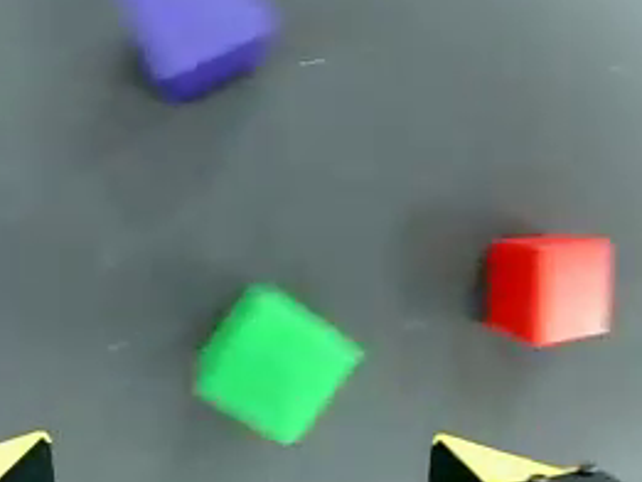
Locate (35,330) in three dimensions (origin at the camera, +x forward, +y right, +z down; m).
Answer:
(0.140, -0.087, 0.028)

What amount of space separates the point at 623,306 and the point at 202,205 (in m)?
0.170

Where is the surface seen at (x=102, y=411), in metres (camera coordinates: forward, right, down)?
(0.145, -0.067, 0.054)

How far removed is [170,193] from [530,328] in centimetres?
11.5

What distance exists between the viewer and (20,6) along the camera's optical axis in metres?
0.134

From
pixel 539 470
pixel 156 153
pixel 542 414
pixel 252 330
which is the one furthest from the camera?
pixel 542 414

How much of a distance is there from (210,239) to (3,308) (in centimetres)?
6.9

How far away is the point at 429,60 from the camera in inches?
6.45

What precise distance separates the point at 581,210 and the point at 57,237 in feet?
0.601

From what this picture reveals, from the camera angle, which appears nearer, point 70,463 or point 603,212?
point 70,463

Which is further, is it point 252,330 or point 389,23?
point 389,23

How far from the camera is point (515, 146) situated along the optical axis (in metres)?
0.172

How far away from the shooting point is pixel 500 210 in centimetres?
17.2

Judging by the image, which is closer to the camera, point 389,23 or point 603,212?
point 389,23

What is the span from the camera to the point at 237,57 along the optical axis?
0.131m

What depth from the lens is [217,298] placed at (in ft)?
0.500

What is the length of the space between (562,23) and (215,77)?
5.42 inches

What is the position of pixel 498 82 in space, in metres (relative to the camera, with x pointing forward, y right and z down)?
(0.170, 0.064, -0.055)

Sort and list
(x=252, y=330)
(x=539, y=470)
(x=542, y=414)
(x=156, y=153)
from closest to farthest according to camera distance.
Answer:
(x=539, y=470) < (x=252, y=330) < (x=156, y=153) < (x=542, y=414)

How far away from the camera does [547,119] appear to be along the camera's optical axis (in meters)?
0.175

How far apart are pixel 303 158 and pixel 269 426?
0.258 ft

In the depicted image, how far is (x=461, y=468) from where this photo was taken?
93 millimetres

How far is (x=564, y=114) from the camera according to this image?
0.177m
